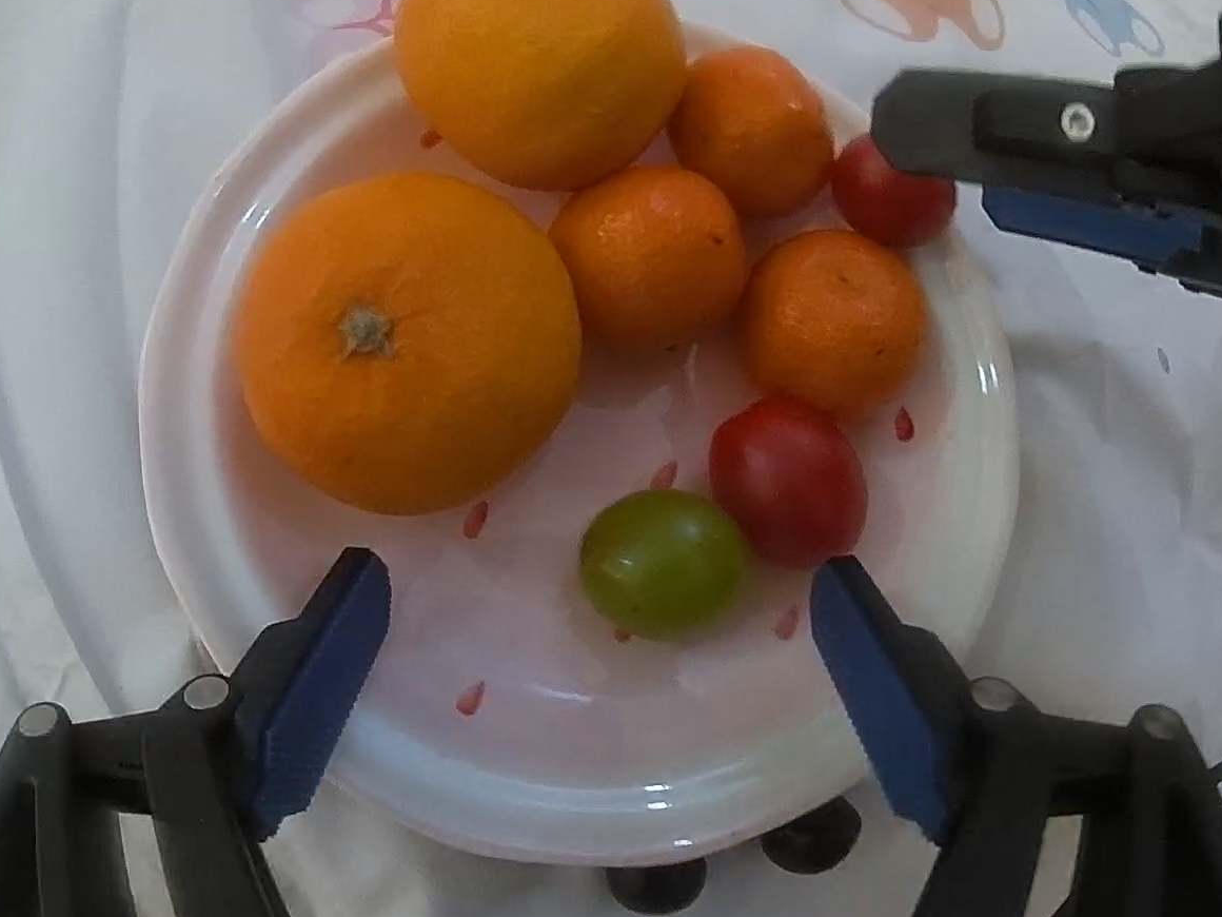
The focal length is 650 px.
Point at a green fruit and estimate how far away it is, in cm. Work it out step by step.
Position in the image: (661, 553)
Edges: (591, 600), (732, 521)
Size in the image = √((732 - 591)² + (600 - 521)²) = 162 px
Physical size ≈ 3.1 cm
Distance from the camera = focal length · physical size / size in the image = 650 · 3.1 / 162 = 12.4 cm
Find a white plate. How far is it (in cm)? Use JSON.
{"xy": [596, 748], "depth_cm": 11.8}
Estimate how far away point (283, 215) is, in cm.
12.6
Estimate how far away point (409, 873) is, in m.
0.10
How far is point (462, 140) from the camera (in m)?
0.11
